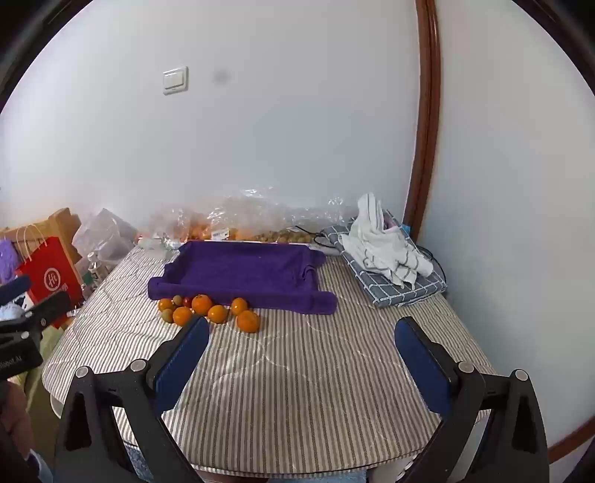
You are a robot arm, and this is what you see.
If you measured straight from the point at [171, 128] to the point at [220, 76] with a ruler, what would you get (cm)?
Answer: About 22.3cm.
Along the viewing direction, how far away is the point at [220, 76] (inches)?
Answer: It's roughly 19.7in from the lens.
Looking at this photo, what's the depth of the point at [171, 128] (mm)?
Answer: Depth: 565mm.
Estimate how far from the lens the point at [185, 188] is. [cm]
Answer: Somewhere near 67.2cm.
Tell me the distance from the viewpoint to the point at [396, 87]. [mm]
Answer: It's 541mm away.
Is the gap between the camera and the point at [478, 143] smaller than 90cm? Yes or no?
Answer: yes
